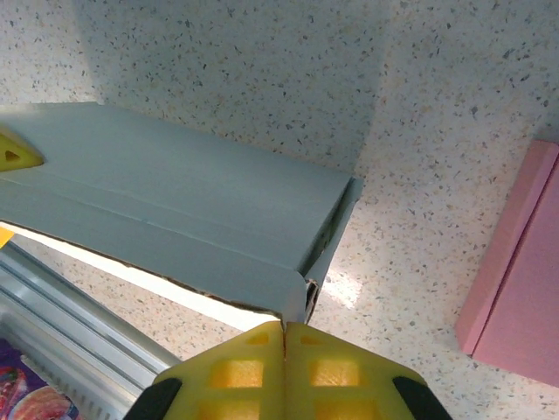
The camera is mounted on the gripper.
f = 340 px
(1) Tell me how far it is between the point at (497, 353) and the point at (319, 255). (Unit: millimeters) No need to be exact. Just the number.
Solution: 146
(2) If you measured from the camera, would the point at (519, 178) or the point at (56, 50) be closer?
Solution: point at (519, 178)
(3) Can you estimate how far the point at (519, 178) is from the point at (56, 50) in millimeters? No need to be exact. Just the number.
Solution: 336
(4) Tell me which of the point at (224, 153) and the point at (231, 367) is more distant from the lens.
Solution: point at (224, 153)
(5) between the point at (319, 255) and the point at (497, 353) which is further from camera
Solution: point at (497, 353)
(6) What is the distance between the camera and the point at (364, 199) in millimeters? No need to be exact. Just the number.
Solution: 226
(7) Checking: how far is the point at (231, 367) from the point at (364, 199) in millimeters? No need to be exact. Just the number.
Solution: 173
